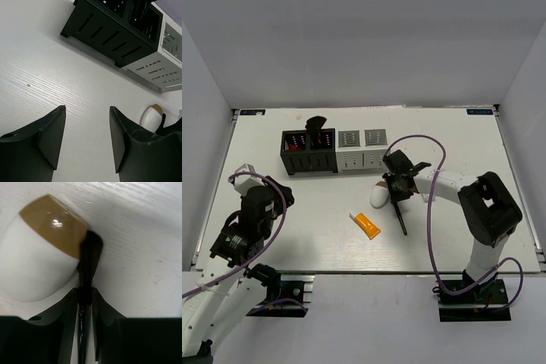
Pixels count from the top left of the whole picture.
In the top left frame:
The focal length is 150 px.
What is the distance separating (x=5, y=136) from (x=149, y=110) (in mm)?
422

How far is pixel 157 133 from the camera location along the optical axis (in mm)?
441

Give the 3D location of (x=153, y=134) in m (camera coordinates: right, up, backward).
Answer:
(0.033, -0.023, -0.078)

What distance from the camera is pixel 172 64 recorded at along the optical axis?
0.343m

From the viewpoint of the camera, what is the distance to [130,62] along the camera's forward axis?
383 millimetres

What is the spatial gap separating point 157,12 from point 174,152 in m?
0.380

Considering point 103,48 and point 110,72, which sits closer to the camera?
point 103,48

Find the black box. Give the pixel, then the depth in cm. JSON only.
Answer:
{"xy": [114, 32], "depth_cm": 29.9}

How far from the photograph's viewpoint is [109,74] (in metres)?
0.409

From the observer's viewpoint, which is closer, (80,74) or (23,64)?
(23,64)

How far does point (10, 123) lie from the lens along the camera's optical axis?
0.285 m

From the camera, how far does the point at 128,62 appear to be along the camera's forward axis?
386 mm

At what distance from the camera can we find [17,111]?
0.293 metres

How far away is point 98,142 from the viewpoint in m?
0.363

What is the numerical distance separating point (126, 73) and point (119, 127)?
1.198ft

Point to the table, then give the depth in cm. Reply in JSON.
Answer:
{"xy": [19, 80], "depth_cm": 30.3}

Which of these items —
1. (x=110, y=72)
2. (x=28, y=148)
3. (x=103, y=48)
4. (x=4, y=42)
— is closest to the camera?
(x=28, y=148)

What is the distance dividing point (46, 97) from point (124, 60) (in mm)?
212

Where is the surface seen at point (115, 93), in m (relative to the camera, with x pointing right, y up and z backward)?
(0.066, -0.007, -0.408)
